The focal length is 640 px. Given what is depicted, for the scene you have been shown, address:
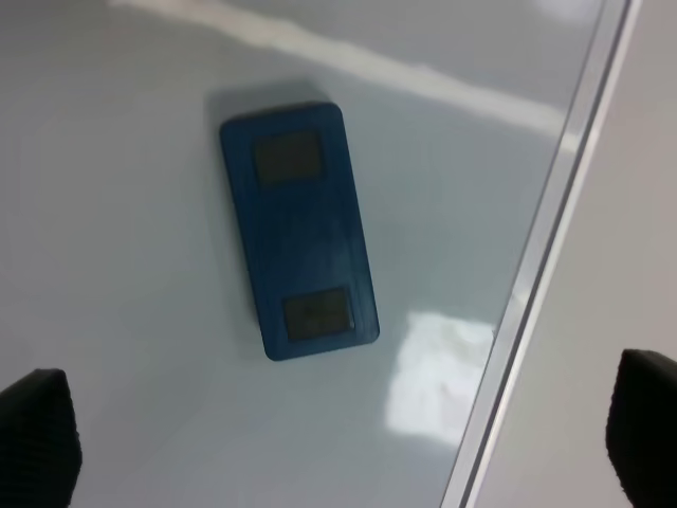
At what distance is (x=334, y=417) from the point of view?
1.062 ft

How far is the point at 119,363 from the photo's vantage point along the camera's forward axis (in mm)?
309

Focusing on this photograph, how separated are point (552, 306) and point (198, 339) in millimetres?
176

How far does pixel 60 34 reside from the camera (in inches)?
11.17

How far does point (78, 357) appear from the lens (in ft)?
1.005

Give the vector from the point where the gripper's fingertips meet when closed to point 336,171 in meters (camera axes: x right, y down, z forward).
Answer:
(-0.004, -0.067, 0.170)

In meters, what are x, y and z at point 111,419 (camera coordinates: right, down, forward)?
(-0.110, 0.079, 0.312)

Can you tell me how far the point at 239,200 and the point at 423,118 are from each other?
9.5 cm

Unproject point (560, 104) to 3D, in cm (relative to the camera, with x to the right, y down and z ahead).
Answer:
(10.4, -7.1, 30.8)

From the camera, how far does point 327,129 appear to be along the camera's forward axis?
0.293 meters

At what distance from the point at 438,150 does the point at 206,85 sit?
11.2 cm

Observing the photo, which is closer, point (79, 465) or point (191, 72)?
point (79, 465)

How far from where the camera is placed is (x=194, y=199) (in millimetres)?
303

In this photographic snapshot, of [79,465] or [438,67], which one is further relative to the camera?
[438,67]

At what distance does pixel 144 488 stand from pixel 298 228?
5.94 inches

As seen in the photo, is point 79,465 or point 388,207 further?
point 388,207

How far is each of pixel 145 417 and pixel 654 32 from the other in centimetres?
30.5

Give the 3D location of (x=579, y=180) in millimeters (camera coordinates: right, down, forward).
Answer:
(116, -36, 316)

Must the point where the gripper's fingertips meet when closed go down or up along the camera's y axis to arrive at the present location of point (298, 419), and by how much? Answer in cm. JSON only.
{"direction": "down", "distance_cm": 5.2}

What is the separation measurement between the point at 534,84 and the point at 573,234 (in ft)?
0.249

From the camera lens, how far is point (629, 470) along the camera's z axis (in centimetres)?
12.1

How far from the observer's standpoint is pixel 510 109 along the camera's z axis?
30.6cm

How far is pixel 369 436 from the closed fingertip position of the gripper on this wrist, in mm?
216

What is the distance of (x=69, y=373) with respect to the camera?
0.307m

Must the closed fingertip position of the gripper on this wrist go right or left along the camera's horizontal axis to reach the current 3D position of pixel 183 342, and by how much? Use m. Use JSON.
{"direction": "left", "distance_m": 0.078}
